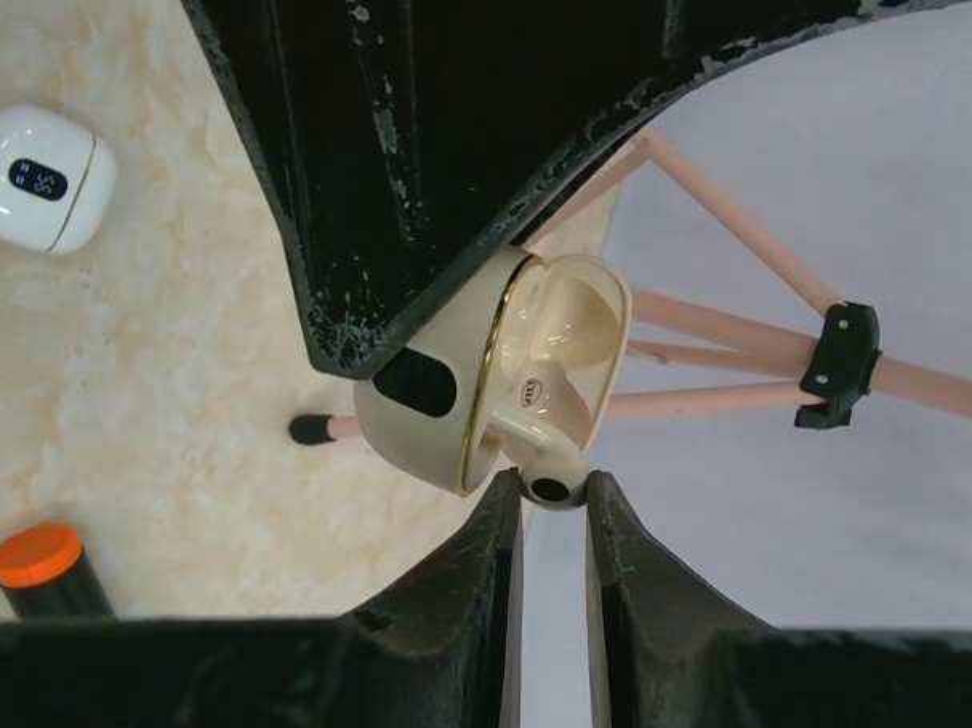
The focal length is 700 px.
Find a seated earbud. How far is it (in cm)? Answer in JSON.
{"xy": [550, 460], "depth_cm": 14.1}
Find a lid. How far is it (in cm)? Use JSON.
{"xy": [36, 556], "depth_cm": 30.3}
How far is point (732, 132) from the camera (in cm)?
64.0
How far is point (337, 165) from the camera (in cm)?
10.6
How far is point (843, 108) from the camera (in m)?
0.595
